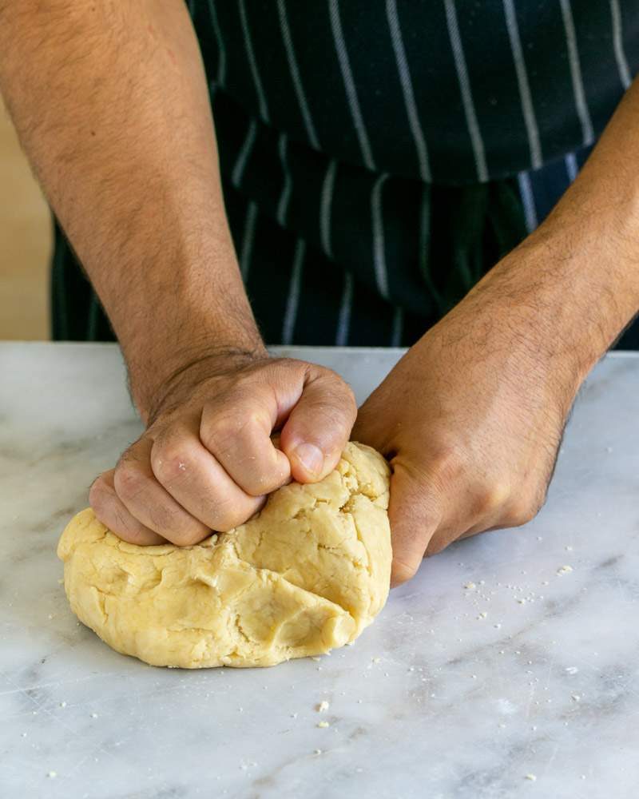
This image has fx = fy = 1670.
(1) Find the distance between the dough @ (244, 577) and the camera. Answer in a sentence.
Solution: The dough @ (244, 577) is at a depth of 1015 mm.
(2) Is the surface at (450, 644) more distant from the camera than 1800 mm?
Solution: no
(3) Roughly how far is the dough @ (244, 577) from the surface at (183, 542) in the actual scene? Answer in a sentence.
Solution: The 3D distance between the dough @ (244, 577) and the surface at (183, 542) comes to 47 mm.
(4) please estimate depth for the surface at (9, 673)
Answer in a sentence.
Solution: Measured from the camera, the surface at (9, 673) is 1004 mm away.
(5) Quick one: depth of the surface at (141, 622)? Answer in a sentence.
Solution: Seen from the camera, the surface at (141, 622) lies at a depth of 1007 mm.
